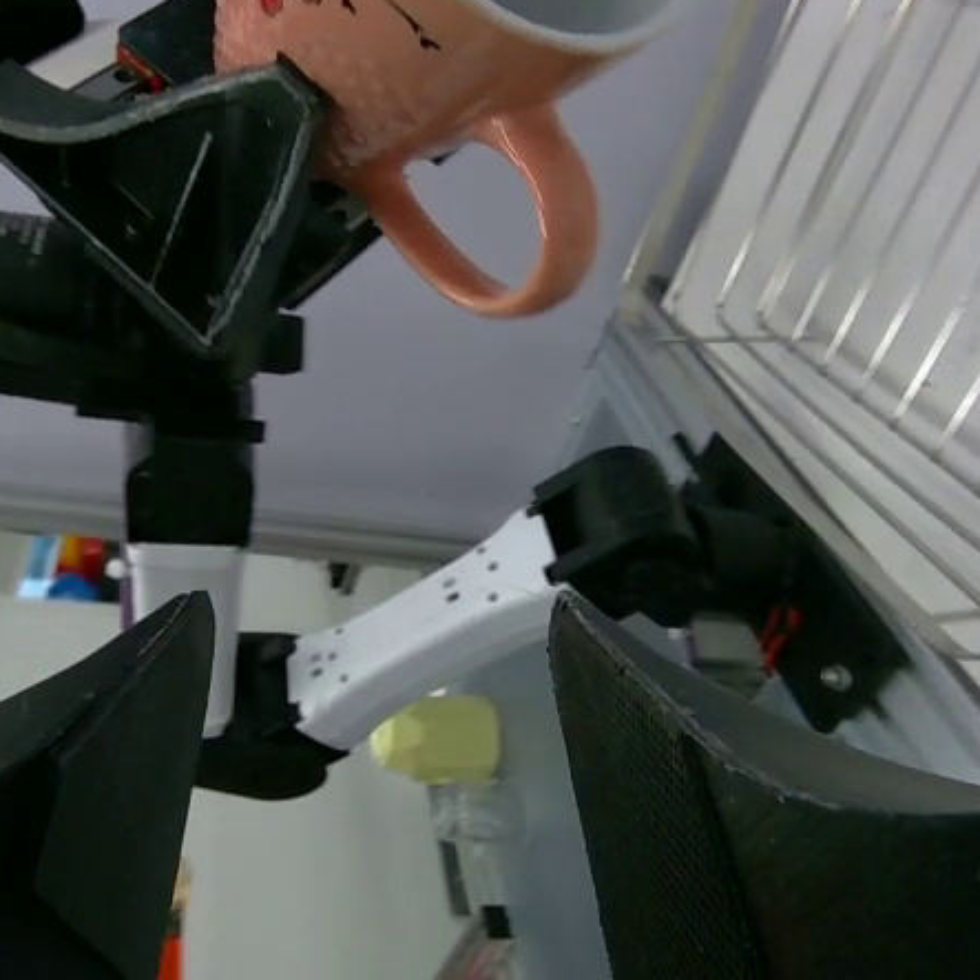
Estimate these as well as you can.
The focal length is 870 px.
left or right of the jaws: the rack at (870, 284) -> That's right.
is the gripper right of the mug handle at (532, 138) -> no
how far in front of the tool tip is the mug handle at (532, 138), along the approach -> 0.062 metres along the approach axis.
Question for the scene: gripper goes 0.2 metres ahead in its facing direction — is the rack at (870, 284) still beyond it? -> yes
